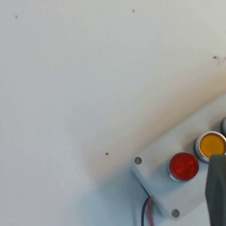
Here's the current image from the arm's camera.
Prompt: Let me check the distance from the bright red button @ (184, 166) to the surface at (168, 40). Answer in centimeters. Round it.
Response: 19 cm

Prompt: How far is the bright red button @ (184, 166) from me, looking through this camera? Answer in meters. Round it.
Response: 0.25 m

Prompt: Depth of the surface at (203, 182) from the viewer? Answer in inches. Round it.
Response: 10 in

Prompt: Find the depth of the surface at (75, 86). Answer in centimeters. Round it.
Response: 36 cm

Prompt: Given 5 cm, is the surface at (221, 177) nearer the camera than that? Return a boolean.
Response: false

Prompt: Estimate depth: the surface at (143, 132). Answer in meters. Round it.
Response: 0.34 m

